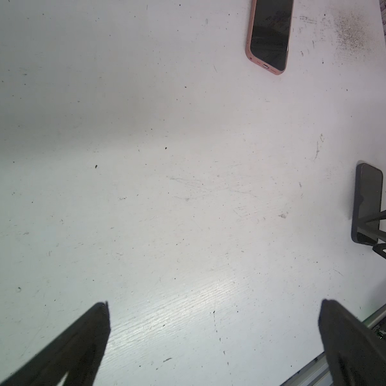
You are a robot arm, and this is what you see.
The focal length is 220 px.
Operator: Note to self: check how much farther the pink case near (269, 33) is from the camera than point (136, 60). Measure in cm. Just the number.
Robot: 6.2
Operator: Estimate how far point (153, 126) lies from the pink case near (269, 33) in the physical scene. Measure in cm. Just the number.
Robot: 24.0
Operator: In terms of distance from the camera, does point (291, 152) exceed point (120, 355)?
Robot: Yes
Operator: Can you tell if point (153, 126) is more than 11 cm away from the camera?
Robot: Yes
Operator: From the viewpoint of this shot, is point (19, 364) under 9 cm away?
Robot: No
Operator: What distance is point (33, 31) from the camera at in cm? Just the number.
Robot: 23.5
